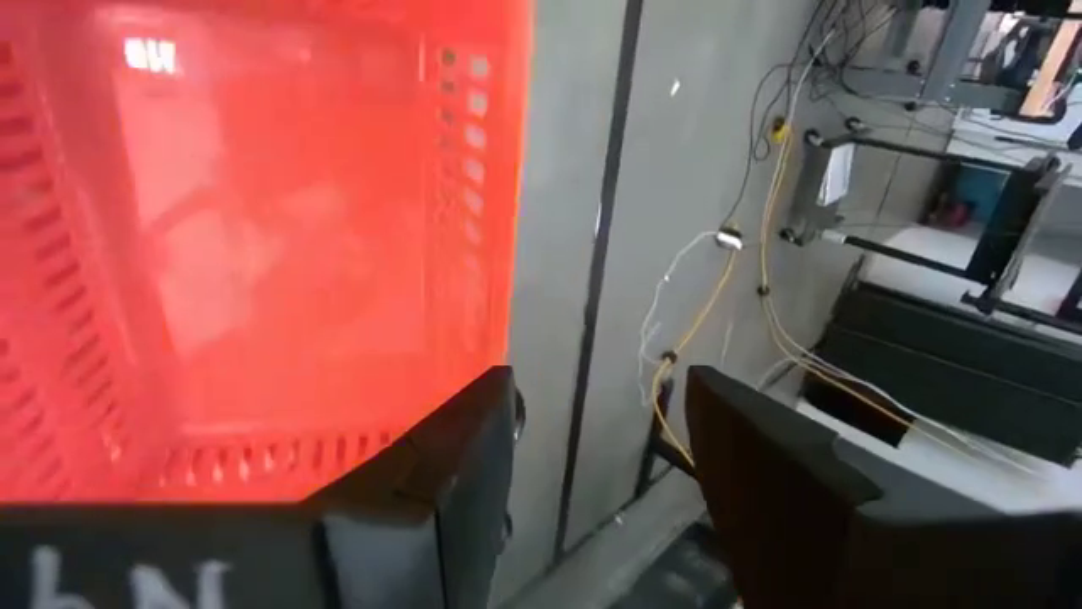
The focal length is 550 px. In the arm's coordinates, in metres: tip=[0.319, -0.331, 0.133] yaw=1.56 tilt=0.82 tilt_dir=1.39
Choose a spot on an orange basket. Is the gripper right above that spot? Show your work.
Orange basket: pixel (261, 146)
Going straight down, the gripper lands at: (307, 241)
Error right in the image ~ -0.008 m
Error up in the image ~ 0.032 m
Image right, in the arm's axes = (cos(yaw), sin(yaw)) = (cos(1.56), sin(1.56)) = (0.011, 1.000)
Image up, in the arm's axes = (-sin(yaw), cos(yaw)) = (-1.000, 0.011)
Move = error right * image right + error up * image up = -0.008 * (0.011, 1.000) + 0.032 * (-1.000, 0.011) = (-0.032, -0.008) m
Target = tip + move = (0.319, -0.331) + (-0.032, -0.008) = (0.287, -0.339) m
Length of the move = sqrt((-0.032)**2 + (-0.008)**2) = 0.033 m
Lined up (within 0.02 m)? 0.033 >= 0.02, so no
